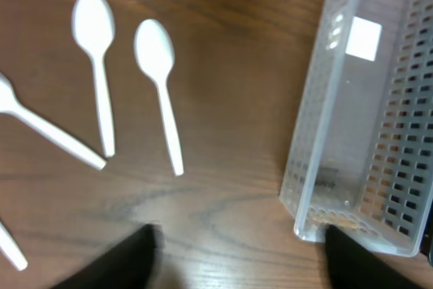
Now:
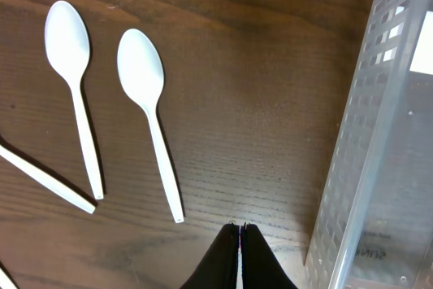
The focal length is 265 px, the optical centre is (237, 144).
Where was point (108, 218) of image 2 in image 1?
[114, 174]
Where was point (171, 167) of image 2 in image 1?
[175, 129]
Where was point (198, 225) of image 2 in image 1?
[194, 179]
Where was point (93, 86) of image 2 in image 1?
[113, 61]
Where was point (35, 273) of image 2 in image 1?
[36, 230]
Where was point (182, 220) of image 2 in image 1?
[182, 174]
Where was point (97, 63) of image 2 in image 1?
[117, 43]
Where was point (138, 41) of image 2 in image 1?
[155, 28]
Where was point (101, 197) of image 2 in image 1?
[112, 154]
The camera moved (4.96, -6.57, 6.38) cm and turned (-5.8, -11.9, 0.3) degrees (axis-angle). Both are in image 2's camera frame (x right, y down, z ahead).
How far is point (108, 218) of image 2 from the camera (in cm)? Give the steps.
Same point in image 1: (114, 174)
Lens distortion: small
With the camera's turn undone = (114, 174) rotated by (5.8, 11.9, -0.3) degrees = (176, 146)
Disparity in y = 146 − 218 = -72 px
Pixels from centre = 146 − 144 = 2 px
Depth = (focal length × move down − pixels from centre × move ahead) ÷ disparity = (265 × (-6.57) − 2 × 6.38) ÷ (-72) = (-1741.05 − 12.76) ÷ (-72) = -1753.81 ÷ (-72) = 24.4 cm
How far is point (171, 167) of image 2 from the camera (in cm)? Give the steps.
Same point in image 1: (175, 129)
Lens distortion: small
With the camera's turn undone = (175, 129) rotated by (5.8, 11.9, -0.3) degrees = (231, 103)
Disparity in y = 103 − 167 = -64 px
Pixels from centre = 103 − 144 = -41 px
Depth = (focal length × move down − pixels from centre × move ahead) ÷ disparity = (265 × (-6.57) − (-41) × 6.38) ÷ (-64) = (-1741.05 − (-261.58)) ÷ (-64) = -1479.47 ÷ (-64) = 23.1 cm
